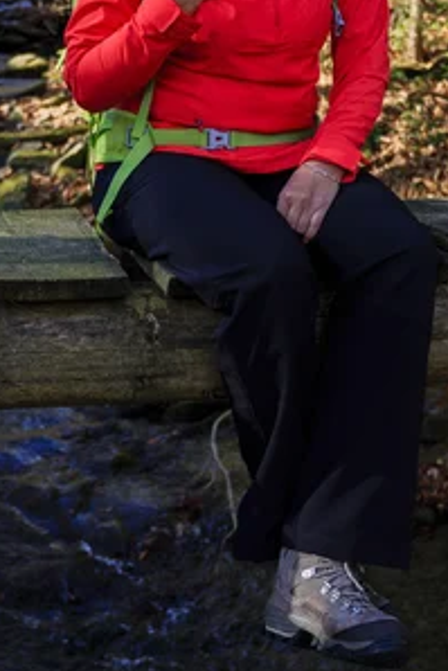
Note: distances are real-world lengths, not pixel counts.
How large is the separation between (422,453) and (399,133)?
5.72 meters

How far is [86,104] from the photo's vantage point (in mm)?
3049

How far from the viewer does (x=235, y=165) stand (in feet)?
10.2

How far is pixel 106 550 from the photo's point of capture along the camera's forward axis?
595 cm

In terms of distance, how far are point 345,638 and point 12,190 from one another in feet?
31.5

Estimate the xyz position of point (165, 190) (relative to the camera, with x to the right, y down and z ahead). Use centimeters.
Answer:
(-15, -37, 293)

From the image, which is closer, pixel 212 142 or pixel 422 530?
pixel 212 142

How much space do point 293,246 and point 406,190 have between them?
809 centimetres

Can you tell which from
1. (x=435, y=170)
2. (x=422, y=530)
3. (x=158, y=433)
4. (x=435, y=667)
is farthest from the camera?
(x=435, y=170)

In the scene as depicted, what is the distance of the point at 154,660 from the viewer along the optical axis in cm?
510

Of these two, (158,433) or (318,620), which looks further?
(158,433)

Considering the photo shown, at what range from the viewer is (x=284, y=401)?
2.77 m

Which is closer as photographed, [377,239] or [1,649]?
[377,239]

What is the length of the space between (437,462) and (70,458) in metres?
2.16

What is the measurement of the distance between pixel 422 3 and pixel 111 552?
988cm

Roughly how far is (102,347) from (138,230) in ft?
1.11

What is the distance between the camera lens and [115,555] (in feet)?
19.4

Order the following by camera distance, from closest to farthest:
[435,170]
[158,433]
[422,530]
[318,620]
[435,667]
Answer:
[318,620]
[435,667]
[422,530]
[158,433]
[435,170]

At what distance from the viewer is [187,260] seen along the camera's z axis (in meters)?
2.78

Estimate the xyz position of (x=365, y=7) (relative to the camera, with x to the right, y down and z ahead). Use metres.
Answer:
(0.41, -0.94, 3.27)

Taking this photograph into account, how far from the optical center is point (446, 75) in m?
13.4

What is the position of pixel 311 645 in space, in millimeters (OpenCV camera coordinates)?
(208, 737, 2844)

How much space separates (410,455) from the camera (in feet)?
9.41
